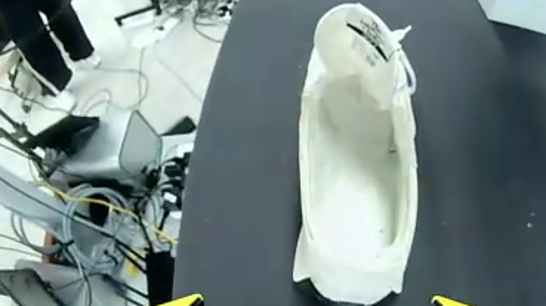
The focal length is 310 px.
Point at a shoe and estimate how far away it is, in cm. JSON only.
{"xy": [381, 212], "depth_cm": 25.4}
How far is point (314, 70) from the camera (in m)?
0.195
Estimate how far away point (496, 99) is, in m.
0.327
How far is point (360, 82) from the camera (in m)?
0.204
